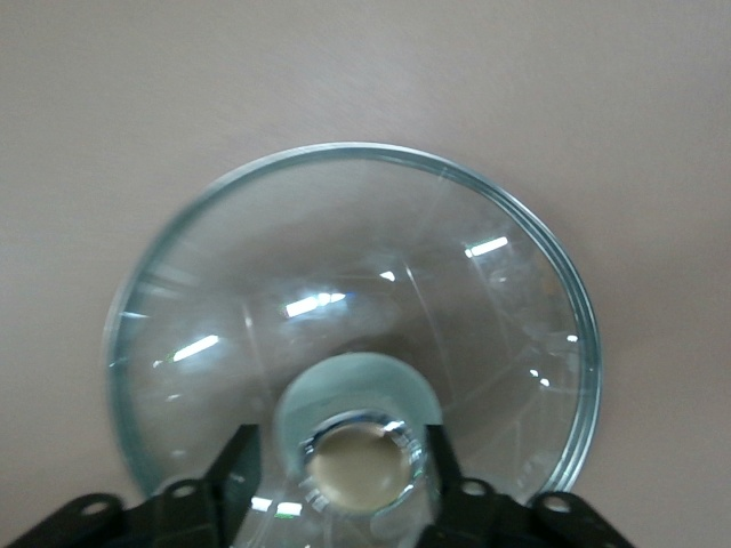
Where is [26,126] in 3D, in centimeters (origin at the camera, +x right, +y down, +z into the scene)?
(-15.4, -6.9, 19.7)

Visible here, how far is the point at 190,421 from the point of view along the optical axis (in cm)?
22.6

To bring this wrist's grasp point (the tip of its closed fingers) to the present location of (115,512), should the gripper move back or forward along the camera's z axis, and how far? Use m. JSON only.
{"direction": "back", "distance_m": 0.061}

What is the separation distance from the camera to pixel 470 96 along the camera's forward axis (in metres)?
0.201

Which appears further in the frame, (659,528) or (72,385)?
(659,528)

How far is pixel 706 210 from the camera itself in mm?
215

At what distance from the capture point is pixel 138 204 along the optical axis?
0.672 feet

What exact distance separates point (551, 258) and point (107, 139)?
0.701 feet

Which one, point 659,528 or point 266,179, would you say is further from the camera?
point 659,528

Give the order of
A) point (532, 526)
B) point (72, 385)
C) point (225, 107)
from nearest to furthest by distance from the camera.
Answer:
point (532, 526), point (225, 107), point (72, 385)

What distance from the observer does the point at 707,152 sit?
8.27 inches

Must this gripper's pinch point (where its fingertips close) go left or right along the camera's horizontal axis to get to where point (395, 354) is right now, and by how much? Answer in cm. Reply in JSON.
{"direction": "right", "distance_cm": 2.4}

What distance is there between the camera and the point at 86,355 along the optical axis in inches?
8.56

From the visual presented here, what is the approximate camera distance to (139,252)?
0.209 m

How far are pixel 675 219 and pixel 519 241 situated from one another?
0.079 meters

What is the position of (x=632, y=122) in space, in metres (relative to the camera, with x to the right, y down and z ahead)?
(0.124, -0.073, 0.206)

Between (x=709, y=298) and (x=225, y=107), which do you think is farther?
(x=709, y=298)

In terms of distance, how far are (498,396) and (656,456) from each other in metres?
0.097

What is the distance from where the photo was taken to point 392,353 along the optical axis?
221mm

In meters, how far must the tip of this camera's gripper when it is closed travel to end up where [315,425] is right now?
0.013

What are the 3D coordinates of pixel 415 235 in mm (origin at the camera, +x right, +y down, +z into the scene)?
(22, -21, 212)

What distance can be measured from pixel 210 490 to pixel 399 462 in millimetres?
71

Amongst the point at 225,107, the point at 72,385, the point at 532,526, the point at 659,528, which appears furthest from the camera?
the point at 659,528

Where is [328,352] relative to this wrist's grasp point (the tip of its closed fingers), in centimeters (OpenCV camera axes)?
(-1.0, -2.6, 5.7)

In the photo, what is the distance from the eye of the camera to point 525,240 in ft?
0.700

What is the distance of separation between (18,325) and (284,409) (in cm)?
14.0
